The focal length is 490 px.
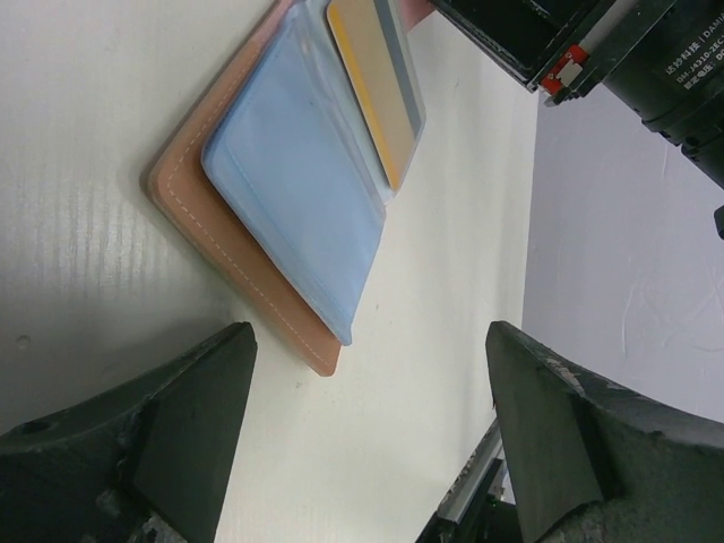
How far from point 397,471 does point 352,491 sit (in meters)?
0.058

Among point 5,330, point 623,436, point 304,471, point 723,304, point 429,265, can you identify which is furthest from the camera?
point 723,304

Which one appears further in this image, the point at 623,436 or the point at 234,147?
the point at 234,147

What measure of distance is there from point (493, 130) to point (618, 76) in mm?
222

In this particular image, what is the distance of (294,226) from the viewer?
15.5 cm

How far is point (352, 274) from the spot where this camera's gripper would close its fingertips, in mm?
46

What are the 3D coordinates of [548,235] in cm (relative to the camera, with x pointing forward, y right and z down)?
(71.2, 27.4, -5.2)

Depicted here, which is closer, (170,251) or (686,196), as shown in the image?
(170,251)

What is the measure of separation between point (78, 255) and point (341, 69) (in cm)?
11.2

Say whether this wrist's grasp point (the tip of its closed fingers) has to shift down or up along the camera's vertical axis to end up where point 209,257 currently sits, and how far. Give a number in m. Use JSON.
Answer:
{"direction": "up", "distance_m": 0.023}

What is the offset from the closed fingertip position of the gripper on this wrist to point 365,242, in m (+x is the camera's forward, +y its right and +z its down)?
(0.050, 0.000, -0.031)

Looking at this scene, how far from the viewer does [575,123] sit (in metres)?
0.682

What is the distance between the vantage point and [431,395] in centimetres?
33.2

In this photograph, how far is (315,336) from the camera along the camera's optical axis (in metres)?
0.176

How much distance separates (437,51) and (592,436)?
0.263 m

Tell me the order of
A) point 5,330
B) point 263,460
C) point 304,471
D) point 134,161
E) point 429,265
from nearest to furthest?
point 5,330 < point 134,161 < point 263,460 < point 304,471 < point 429,265

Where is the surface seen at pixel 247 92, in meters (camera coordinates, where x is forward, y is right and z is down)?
(0.133, -0.031, -0.049)

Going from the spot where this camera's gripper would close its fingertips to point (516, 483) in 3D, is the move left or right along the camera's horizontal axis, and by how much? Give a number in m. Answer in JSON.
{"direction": "right", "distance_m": 0.036}

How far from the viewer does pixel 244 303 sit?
0.153 m

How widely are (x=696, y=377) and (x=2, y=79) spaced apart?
2.532 ft

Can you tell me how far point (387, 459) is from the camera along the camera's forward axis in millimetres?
270

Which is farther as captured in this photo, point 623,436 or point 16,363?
point 16,363

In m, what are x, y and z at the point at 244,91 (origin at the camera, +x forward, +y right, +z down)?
(0.134, -0.032, -0.049)

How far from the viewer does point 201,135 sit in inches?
4.88

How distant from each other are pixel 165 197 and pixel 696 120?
0.217 meters

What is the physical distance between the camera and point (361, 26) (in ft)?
0.592

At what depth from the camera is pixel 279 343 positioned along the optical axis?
6.73 inches
